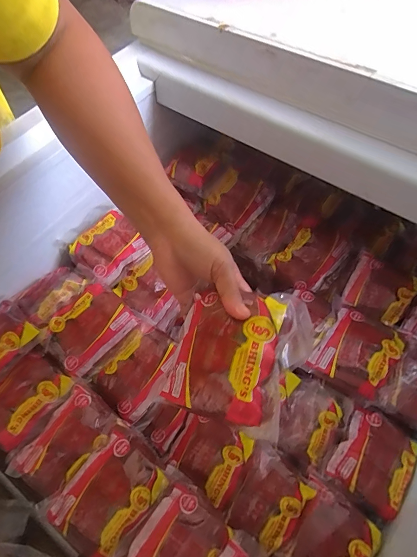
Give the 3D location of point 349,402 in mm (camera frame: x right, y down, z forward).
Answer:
(192, 175, 455)

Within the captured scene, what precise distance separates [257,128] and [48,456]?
1.698ft

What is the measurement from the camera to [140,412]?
44.1cm

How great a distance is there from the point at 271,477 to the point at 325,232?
0.406 m

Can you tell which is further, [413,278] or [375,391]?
[413,278]

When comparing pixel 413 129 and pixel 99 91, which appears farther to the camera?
pixel 413 129

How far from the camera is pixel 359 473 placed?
42.3 cm

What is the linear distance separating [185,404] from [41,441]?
22.6 centimetres

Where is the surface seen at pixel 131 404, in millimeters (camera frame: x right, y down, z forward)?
(-115, 186, 444)

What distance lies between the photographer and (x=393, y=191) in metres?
0.428

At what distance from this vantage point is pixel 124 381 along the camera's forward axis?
1.489ft

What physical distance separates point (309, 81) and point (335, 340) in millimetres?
346

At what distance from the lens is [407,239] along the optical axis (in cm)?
62.3

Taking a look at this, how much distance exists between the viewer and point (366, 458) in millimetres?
430

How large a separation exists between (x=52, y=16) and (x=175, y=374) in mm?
328

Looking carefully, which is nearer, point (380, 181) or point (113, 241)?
point (380, 181)

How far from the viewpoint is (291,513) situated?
0.395 meters

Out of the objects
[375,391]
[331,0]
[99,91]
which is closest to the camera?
[99,91]

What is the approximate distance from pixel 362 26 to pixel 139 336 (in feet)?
1.928

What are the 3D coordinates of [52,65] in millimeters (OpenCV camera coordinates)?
(-140, -186, 290)

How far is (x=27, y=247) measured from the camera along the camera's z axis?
0.484 metres

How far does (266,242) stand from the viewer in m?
0.626

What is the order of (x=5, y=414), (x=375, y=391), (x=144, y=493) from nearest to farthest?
(x=144, y=493) → (x=5, y=414) → (x=375, y=391)
